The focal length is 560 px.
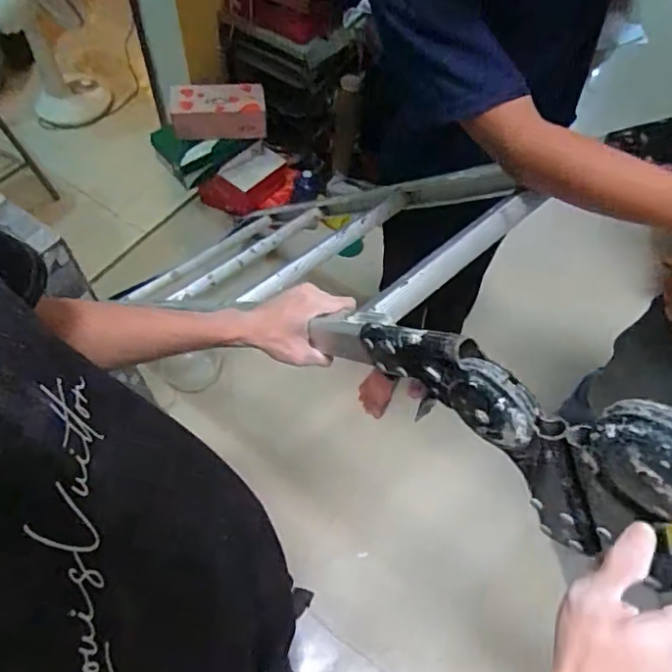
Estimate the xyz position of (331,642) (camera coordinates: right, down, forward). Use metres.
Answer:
(-0.010, 0.710, 1.290)

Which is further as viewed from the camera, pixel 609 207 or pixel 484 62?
pixel 484 62

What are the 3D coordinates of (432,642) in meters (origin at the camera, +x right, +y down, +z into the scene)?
(0.221, 0.702, 1.273)

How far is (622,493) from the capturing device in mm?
353

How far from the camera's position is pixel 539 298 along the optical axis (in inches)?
52.59

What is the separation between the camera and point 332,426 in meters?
1.581

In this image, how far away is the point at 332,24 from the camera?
1421 mm

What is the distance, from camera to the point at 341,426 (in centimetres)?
157.9

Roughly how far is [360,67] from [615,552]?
57.37 inches

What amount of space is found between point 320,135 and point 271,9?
37.9cm

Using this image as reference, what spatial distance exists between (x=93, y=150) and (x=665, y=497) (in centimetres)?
205.2

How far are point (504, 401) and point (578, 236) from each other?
889 mm

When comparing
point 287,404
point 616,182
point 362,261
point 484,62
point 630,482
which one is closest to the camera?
point 630,482

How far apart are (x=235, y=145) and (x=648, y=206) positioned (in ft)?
4.299

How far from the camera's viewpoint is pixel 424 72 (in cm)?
139.6

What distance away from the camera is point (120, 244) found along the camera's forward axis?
1.819 m

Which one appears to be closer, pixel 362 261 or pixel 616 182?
pixel 616 182

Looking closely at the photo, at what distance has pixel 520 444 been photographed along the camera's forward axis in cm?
40.0

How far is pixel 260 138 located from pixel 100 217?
2.008 feet

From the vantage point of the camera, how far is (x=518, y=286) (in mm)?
1327

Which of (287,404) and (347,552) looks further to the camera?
(287,404)

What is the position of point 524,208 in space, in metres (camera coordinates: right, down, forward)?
(0.227, -0.154, 0.670)

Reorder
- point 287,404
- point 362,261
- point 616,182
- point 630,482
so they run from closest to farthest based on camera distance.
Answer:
point 630,482 < point 616,182 < point 287,404 < point 362,261
